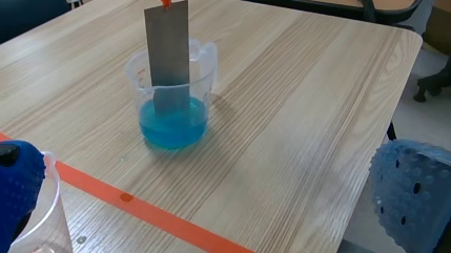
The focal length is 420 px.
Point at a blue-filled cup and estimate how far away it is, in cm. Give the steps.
Location: (172, 112)
Opposite edges: (136, 106), (211, 87)
Apparent size = sqrt((211 - 136)^2 + (106 - 87)^2) = 77 px
Physical size ≈ 8.1 cm
Depth = focal length * physical size / apparent size = 420 * 8.1 / 77 = 44.2 cm
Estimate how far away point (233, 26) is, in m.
0.701
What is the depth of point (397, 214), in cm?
10.1
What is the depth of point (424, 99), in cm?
175.0
